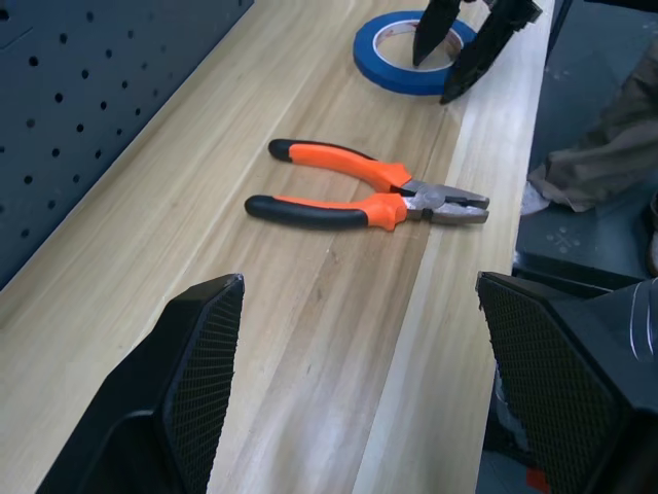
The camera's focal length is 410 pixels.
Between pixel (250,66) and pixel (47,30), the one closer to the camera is pixel (47,30).
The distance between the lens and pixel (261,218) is 10.3 in.
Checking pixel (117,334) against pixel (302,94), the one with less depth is pixel (117,334).
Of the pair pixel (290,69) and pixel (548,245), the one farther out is pixel (548,245).
